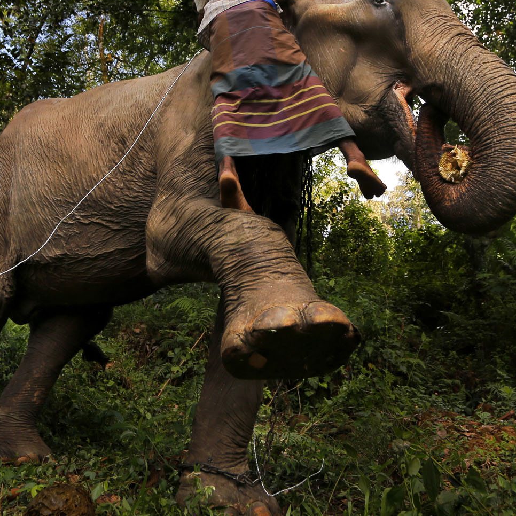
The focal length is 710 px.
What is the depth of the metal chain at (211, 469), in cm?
318.9
